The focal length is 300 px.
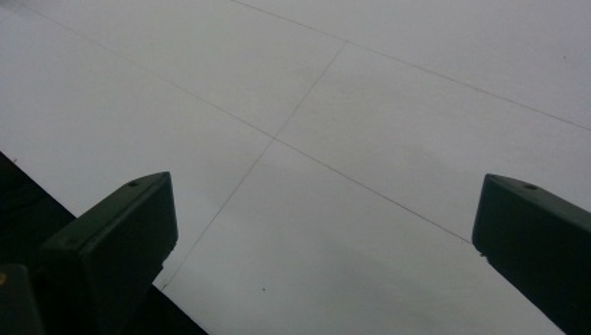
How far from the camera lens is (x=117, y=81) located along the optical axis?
237 millimetres

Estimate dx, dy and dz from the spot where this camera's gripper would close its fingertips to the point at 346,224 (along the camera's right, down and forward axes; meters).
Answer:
(0.020, 0.025, 0.055)

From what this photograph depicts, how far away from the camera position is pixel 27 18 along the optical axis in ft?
0.939

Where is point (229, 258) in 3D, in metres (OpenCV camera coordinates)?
(-0.037, 0.051, 0.169)

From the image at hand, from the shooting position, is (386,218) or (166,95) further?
(166,95)

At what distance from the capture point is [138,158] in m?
0.205

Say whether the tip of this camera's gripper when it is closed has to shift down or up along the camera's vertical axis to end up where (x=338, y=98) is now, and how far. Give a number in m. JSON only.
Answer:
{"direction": "up", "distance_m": 0.052}

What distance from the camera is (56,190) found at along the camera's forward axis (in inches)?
8.00

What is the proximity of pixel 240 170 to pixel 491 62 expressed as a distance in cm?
17.8

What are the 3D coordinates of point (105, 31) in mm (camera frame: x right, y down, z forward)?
(-166, -119, 263)

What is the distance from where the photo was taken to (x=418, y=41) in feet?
0.697

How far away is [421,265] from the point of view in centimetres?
15.4

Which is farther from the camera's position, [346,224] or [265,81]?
[265,81]

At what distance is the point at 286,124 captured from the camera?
0.653ft

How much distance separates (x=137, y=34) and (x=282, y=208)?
0.203 meters

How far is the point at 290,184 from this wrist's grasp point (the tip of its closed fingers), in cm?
7.0

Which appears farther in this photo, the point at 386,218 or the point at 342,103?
the point at 342,103

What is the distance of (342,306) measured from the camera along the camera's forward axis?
151mm

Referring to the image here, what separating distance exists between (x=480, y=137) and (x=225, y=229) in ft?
0.522

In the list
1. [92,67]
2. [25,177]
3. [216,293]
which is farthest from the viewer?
[92,67]

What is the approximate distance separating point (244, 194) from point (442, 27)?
0.181 m

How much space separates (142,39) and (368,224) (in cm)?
23.3

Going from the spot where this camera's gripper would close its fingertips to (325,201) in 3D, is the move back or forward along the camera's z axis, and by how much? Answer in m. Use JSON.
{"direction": "forward", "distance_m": 0.062}

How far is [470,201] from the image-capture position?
163mm

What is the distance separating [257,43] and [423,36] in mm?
121

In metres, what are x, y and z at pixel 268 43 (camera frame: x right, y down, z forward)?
(-0.020, -0.094, 0.231)

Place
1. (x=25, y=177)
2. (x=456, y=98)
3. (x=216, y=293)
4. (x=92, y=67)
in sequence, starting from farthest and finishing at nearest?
(x=92, y=67) → (x=25, y=177) → (x=456, y=98) → (x=216, y=293)
